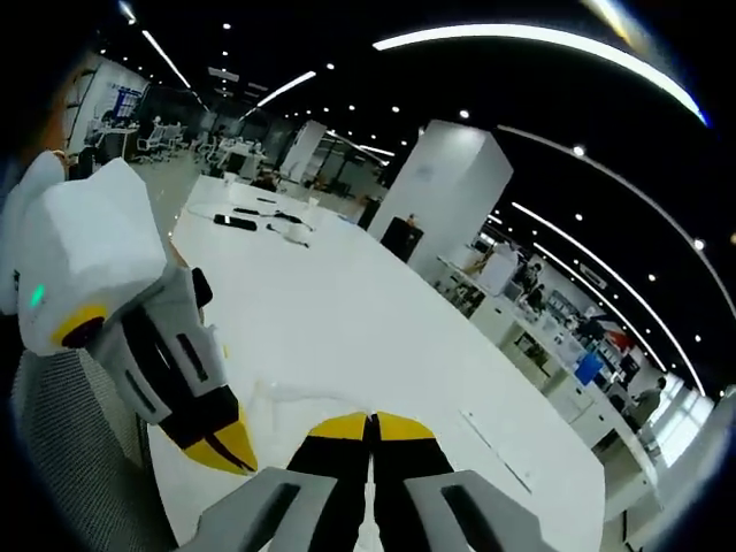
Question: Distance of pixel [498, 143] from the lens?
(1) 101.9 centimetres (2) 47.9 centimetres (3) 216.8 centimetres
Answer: (3) 216.8 centimetres

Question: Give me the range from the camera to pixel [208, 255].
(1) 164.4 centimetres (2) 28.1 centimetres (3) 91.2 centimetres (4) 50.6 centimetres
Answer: (4) 50.6 centimetres

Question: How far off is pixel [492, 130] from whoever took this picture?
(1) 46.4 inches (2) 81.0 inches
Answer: (2) 81.0 inches

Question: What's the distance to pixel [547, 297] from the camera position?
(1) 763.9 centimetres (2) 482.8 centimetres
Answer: (2) 482.8 centimetres

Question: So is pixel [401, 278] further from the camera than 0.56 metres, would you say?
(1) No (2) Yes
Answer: (2) Yes

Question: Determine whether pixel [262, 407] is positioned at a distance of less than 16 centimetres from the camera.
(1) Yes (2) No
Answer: (2) No

